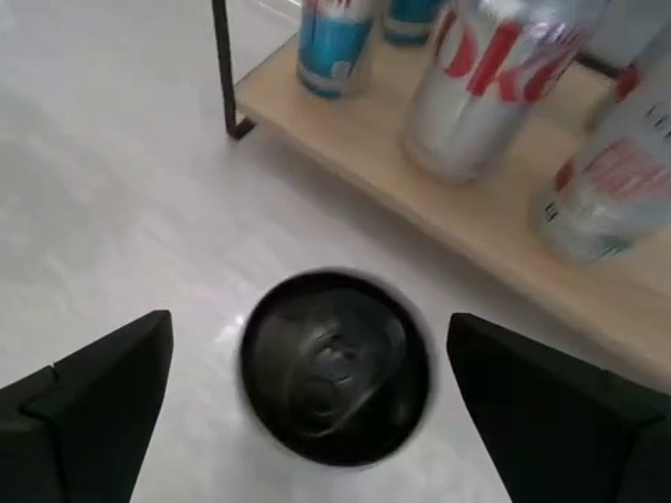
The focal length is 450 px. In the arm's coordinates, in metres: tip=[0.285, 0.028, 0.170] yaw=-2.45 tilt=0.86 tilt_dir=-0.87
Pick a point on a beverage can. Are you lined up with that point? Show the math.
Beverage can: at (633, 180)
Spot straight below the gripper: (292, 428)
Error right in the image ~ 0.155 m
Error up in the image ~ 0.093 m
Image right, in the arm's axes = (cos(yaw), sin(yaw)) = (cos(-2.45), sin(-2.45)) = (-0.770, -0.638)
Image up, in the arm's axes = (-sin(yaw), cos(yaw)) = (0.638, -0.770)
Move = error right * image right + error up * image up = 0.155 * (-0.770, -0.638) + 0.093 * (0.638, -0.770) = (-0.060, -0.171) m
New position = tip + move = (0.285, 0.028) + (-0.060, -0.171) = (0.225, -0.143) m
Distance to move = sqrt((-0.060)**2 + (-0.171)**2) = 0.181 m
Lined up (within 0.02 m)? 0.181 >= 0.02, so no
